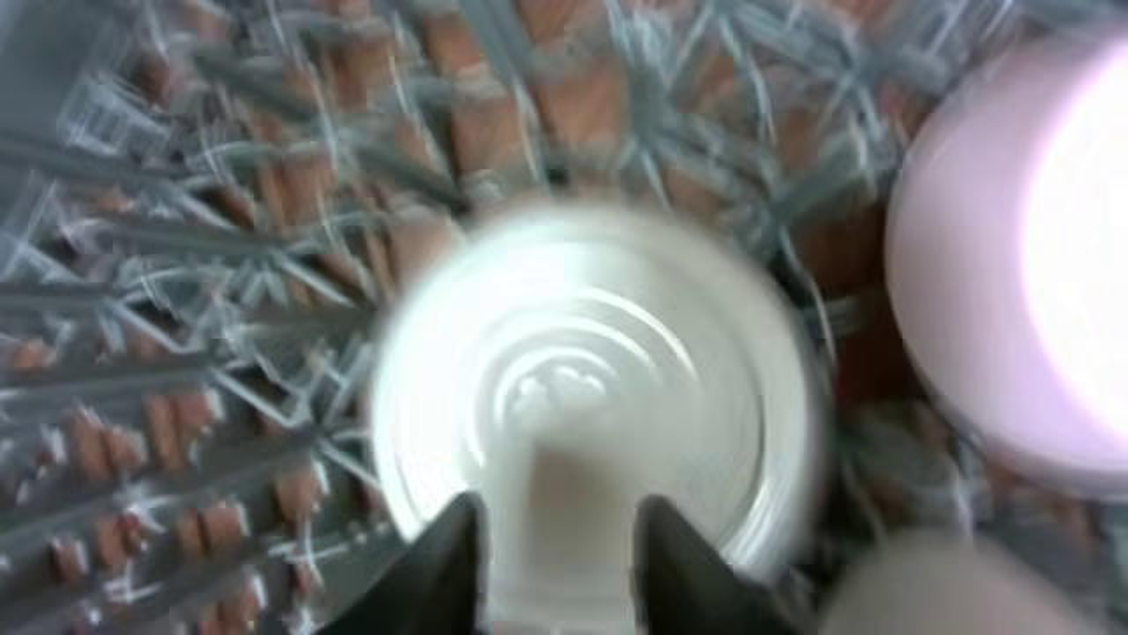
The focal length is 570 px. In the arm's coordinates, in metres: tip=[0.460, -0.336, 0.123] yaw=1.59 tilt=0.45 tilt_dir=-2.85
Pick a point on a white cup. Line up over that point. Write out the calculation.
White cup: pixel (600, 388)
Going straight down, the gripper lands at: (573, 482)
Offset right in the image ≈ 0.005 m
Offset up in the image ≈ 0.020 m
Image right, in the arm's axes = (cos(yaw), sin(yaw)) = (cos(1.59), sin(1.59)) = (-0.019, 1.000)
Image up, in the arm's axes = (-sin(yaw), cos(yaw)) = (-1.000, -0.019)
Move = offset right * image right + offset up * image up = 0.005 * (-0.019, 1.000) + 0.020 * (-1.000, -0.019) = (-0.020, 0.005) m
Goal = tip + move = (0.460, -0.336) + (-0.020, 0.005) = (0.440, -0.331) m
Length of the move = sqrt((-0.020)^2 + 0.005^2) = 0.021 m
Lined up to begin with (within 0.02 m)? 0.021 >= 0.02, so no
